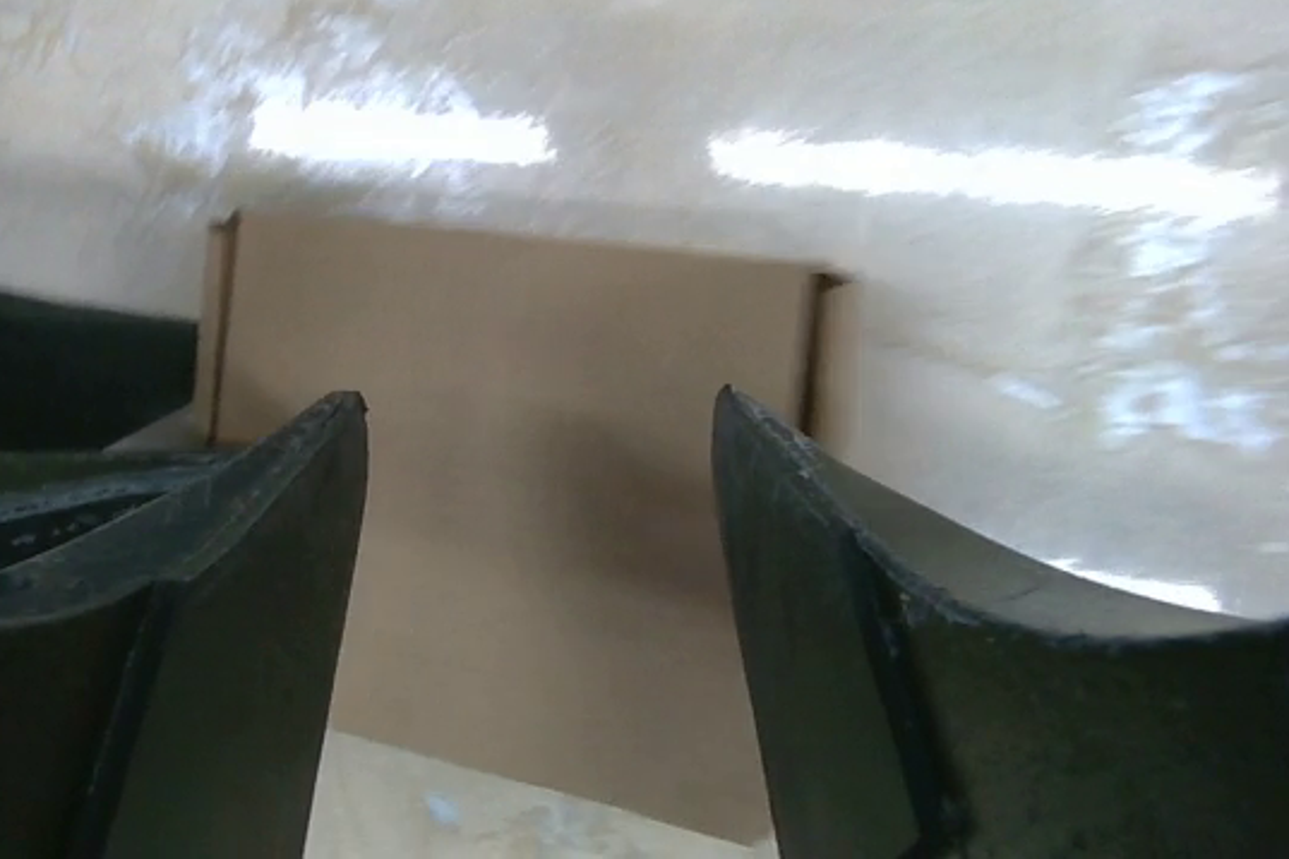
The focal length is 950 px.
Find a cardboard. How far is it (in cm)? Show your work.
Pixel: (538, 637)
Endpoints: (455, 761), (537, 240)
Span in pixels = √((537 - 455)² + (761 - 240)²) = 527 px
True span ≈ 10.7 cm
Depth = focal length · true span / span in pixels = 950 · 10.7 / 527 = 19.3 cm
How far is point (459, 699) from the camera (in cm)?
19.1
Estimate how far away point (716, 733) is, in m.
0.18
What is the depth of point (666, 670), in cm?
17.9
